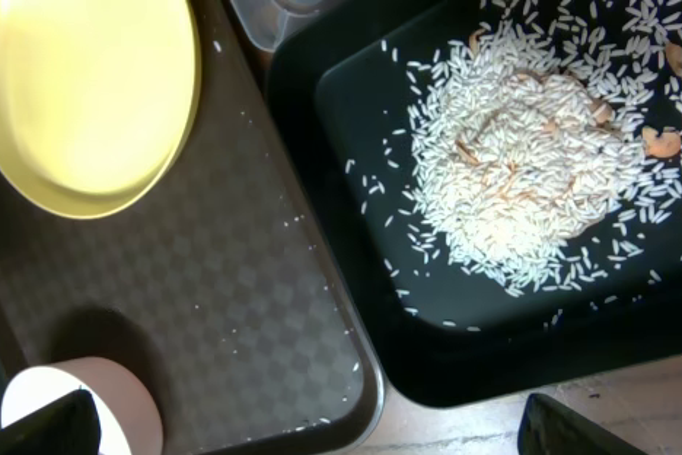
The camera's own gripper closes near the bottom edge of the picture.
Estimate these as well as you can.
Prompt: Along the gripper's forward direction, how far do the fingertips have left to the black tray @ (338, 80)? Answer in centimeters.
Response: About 19.3 centimeters, forward only.

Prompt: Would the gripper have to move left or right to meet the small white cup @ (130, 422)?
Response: I'm going with left.

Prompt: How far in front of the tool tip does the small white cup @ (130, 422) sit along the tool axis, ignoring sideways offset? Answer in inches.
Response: 6.6 inches.

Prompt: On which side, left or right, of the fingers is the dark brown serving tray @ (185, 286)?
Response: Hmm, left.

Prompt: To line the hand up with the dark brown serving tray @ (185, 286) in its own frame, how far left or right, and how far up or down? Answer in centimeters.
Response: Move the gripper 7.8 centimeters left and 7.3 centimeters down.

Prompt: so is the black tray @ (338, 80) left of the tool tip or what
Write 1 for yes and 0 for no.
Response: 0

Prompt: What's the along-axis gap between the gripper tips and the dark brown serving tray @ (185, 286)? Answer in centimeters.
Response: 20.3 centimeters along the approach axis.

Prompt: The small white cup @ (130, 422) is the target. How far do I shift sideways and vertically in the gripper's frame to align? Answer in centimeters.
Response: The alignment correction needed for the small white cup @ (130, 422) in the gripper's frame is 11.5 centimeters left and 15.5 centimeters down.

